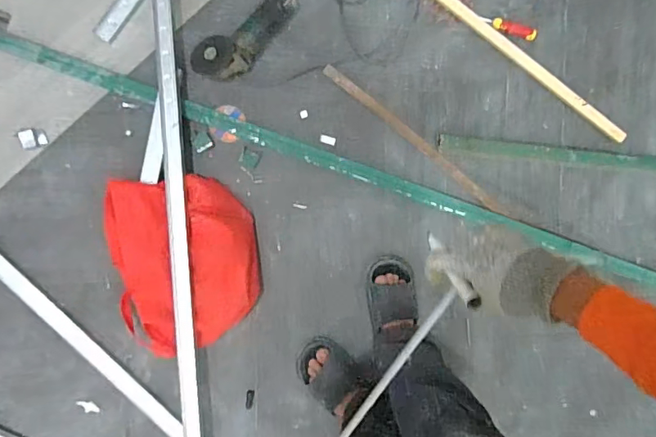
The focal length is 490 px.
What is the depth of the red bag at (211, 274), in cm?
107.9
